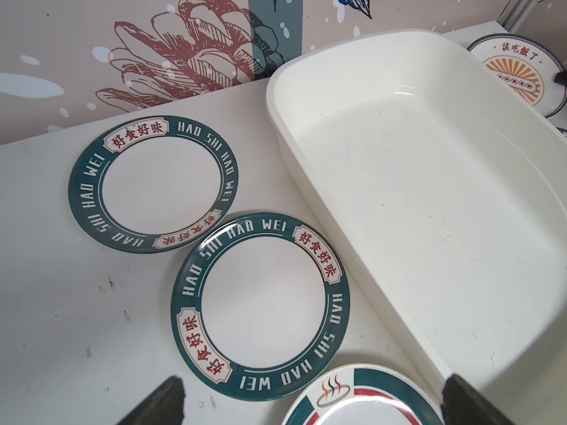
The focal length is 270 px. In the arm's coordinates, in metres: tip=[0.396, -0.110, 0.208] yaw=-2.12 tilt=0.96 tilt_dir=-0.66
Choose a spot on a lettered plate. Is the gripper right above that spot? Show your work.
Lettered plate: at (261, 306)
Going straight down, the gripper lands at: (284, 386)
Error right in the picture ≈ -0.028 m
Error up in the picture ≈ 0.070 m
Picture right, in the arm's axes = (cos(yaw), sin(yaw)) = (cos(-2.12), sin(-2.12)) = (-0.522, -0.853)
Picture up, in the arm's axes = (-sin(yaw), cos(yaw)) = (0.853, -0.522)
Move = error right * picture right + error up * picture up = -0.028 * (-0.522, -0.853) + 0.070 * (0.853, -0.522) = (0.074, -0.013) m
Target = tip + move = (0.396, -0.110) + (0.074, -0.013) = (0.470, -0.123) m
Length of the move = sqrt(0.074^2 + (-0.013)^2) = 0.075 m
Lined up (within 0.02 m)? 0.075 >= 0.02, so no
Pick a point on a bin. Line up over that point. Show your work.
Bin: at (449, 208)
Going straight down, the gripper lands at: (284, 386)
Error right in the picture ≈ 0.223 m
Error up in the picture ≈ 0.205 m
Picture right, in the arm's axes = (cos(yaw), sin(yaw)) = (cos(-2.12), sin(-2.12)) = (-0.522, -0.853)
Picture up, in the arm's axes = (-sin(yaw), cos(yaw)) = (0.853, -0.522)
Move = error right * picture right + error up * picture up = 0.223 * (-0.522, -0.853) + 0.205 * (0.853, -0.522) = (0.058, -0.297) m
Target = tip + move = (0.396, -0.110) + (0.058, -0.297) = (0.454, -0.407) m
Length of the move = sqrt(0.058^2 + (-0.297)^2) = 0.303 m
Lined up already (within 0.02 m)? 0.303 >= 0.02, so no
